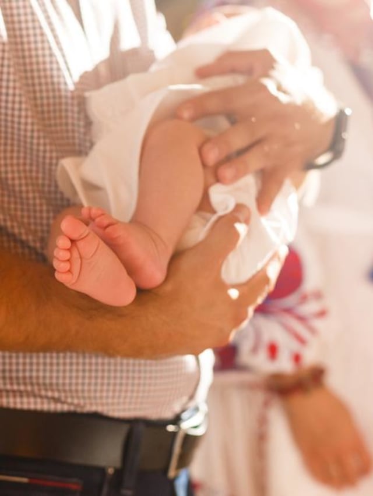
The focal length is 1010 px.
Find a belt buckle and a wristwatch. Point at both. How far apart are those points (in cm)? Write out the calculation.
Belt buckle: pixel (182, 432), depth ≈ 81.4 cm
Wristwatch: pixel (335, 141), depth ≈ 88.0 cm
Gap in the image plane ≈ 27.6 cm
Depth gap = 88.0 - 81.4 = 6.6 cm
Distance = √(gap in the image plane² + depth gap²) = √(27.6² + 6.6²) = 28.4 cm
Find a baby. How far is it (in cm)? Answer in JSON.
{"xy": [162, 174], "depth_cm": 72.6}
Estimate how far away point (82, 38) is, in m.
0.78
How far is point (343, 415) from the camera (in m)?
1.07
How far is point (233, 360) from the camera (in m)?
1.09
